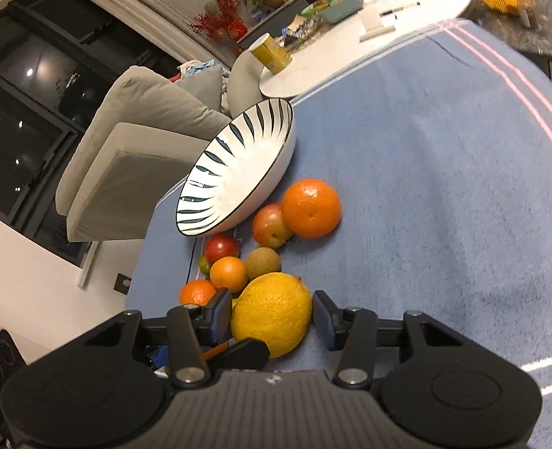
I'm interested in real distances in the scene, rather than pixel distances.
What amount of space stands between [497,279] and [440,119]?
0.397 feet

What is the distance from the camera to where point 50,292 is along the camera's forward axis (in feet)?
2.737

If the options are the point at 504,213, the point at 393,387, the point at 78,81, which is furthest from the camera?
the point at 78,81

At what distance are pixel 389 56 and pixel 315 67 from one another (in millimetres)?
444

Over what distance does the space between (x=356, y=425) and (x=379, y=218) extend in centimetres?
14.3

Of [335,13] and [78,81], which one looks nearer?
[335,13]

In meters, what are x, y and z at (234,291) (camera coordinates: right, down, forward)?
(-0.033, 0.054, 0.216)

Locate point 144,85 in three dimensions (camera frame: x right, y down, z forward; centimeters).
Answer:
(-27.8, -29.5, 48.5)

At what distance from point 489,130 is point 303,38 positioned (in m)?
0.852

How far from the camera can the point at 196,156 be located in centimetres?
59.5

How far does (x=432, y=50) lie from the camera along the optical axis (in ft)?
0.643

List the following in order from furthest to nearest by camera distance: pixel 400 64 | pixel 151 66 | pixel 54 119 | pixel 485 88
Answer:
1. pixel 151 66
2. pixel 54 119
3. pixel 400 64
4. pixel 485 88

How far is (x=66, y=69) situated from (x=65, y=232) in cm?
120.5

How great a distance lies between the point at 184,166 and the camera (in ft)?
1.880

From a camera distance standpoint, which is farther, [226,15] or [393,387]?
[226,15]

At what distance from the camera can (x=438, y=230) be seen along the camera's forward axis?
13.5 centimetres

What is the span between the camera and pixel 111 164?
1.522 ft

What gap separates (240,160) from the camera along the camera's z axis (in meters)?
0.336

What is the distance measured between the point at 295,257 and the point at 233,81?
2.459 ft

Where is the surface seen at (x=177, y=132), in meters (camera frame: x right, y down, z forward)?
(-0.224, -0.213, 0.584)

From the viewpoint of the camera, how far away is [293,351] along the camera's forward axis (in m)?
0.161

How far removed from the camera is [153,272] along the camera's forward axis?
0.375 m
